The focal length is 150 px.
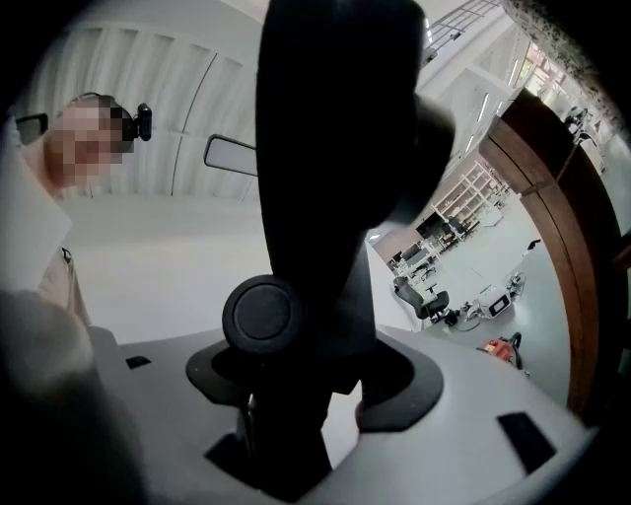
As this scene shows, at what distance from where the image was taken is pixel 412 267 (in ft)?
14.52

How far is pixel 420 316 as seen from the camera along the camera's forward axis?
1989 mm

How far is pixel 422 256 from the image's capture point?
4.20 meters

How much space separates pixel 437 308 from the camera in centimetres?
175.8

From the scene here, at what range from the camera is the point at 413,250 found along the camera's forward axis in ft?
14.35
